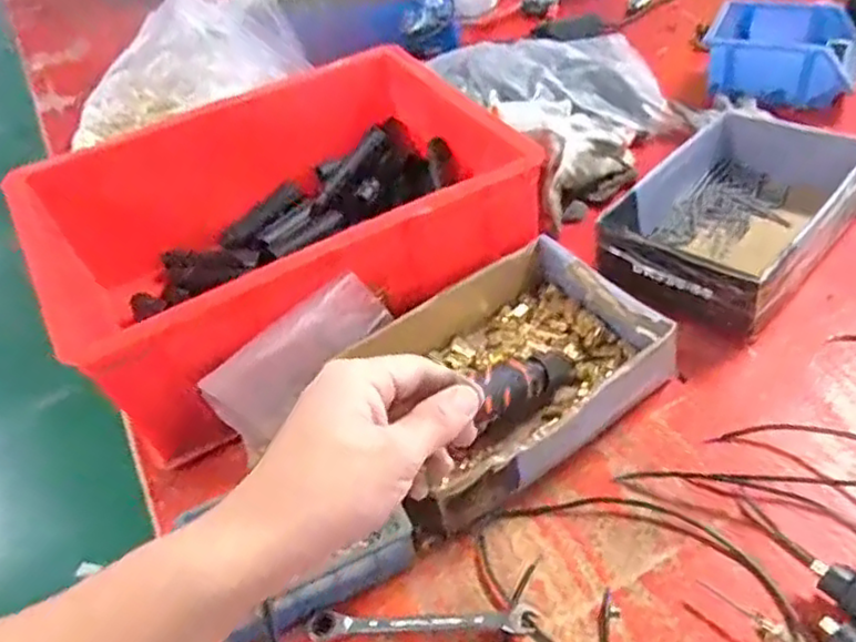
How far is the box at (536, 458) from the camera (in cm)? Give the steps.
Edges: (433, 492), (676, 343)
Physical size across the view ≈ 23.5 cm
Apparent size = √((676 − 433)² + (492 − 343)²) = 285 px
Focal length ≈ 730 px
Distance from the camera = focal length × physical size ÷ apparent size = 730 × 23.5 ÷ 285 = 60.2 cm
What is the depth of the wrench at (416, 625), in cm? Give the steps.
Edges: (306, 626), (535, 620)
Physical size across the view ≈ 15.3 cm
Apparent size = √((535 − 306)² + (626 − 620)²) = 229 px
Distance from the camera = focal length × physical size ÷ apparent size = 730 × 15.3 ÷ 229 = 48.8 cm
